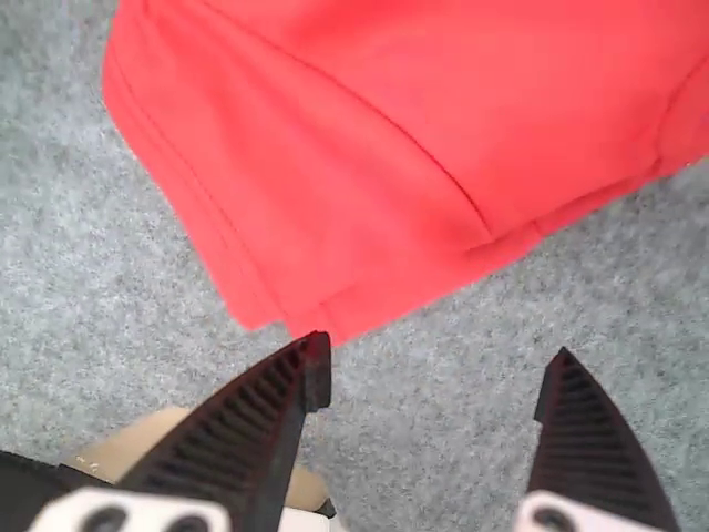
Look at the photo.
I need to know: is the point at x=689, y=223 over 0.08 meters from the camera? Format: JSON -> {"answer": true}
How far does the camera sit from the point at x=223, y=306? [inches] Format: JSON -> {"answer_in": 7.7}
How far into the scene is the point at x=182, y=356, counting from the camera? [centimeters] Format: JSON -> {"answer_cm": 20.5}
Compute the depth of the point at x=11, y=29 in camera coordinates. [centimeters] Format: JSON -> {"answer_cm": 15.9}
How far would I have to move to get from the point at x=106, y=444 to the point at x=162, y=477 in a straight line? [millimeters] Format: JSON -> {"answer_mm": 169}
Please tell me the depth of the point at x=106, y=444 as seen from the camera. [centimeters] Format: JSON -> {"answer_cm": 22.3}
